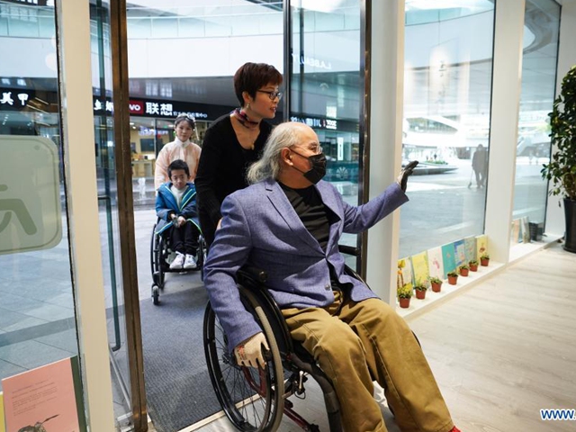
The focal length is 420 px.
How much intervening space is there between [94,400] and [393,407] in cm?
105

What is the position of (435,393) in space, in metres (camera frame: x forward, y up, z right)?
(1.49, -0.63, 0.52)

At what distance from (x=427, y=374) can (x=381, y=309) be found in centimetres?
27

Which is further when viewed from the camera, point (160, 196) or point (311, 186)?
point (160, 196)

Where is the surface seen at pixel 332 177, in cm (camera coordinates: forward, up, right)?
(295, 27, 31)

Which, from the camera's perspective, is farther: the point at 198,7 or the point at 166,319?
the point at 198,7

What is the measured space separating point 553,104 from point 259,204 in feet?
16.1

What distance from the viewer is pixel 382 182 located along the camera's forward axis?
250 centimetres

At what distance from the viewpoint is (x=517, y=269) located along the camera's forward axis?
4295 mm

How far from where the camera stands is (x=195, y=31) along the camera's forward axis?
6122 millimetres

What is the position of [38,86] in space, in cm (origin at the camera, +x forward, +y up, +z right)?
(128, 40, -77)

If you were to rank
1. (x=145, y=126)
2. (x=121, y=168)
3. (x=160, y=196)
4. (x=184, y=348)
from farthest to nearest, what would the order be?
(x=145, y=126)
(x=160, y=196)
(x=184, y=348)
(x=121, y=168)

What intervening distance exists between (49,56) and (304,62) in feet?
8.25

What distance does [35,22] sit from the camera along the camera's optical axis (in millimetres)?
1268

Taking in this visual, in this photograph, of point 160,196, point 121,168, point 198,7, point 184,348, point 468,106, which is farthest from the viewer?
point 198,7

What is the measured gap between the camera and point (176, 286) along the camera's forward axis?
12.0ft

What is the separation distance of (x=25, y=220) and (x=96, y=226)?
0.67 feet

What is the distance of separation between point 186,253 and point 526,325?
99.3 inches

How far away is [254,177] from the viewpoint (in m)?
1.77

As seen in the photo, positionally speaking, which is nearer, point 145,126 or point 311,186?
point 311,186

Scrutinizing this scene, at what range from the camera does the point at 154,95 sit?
7250 millimetres

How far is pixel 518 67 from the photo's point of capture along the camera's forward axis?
13.2 feet

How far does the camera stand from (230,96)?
797 cm
